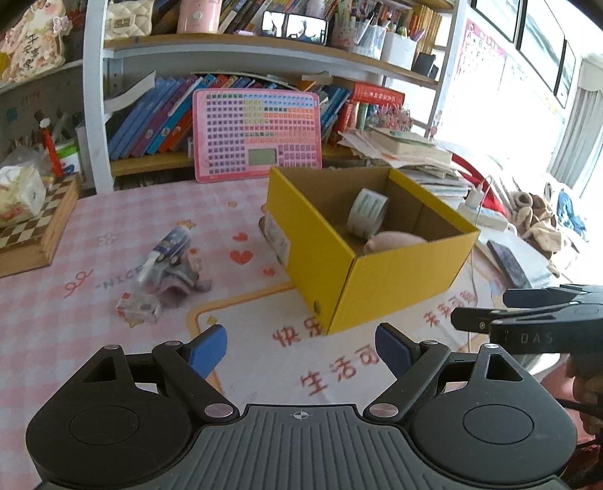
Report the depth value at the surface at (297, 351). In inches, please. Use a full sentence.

The surface at (297, 351) appears at a camera distance of 11.7in.

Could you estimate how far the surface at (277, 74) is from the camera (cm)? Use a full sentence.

In camera coordinates, the surface at (277, 74) has a depth of 70.6cm.

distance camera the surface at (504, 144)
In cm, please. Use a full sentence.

Measured from the camera, the surface at (504, 144) is 147.1cm away.

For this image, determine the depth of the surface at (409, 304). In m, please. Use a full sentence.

Along the camera's viewing axis, the surface at (409, 304) is 0.372m out.

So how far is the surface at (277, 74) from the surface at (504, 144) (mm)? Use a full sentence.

Between the surface at (277, 74) and the surface at (504, 144), the distance is 1692mm.

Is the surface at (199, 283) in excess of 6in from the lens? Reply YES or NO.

YES.

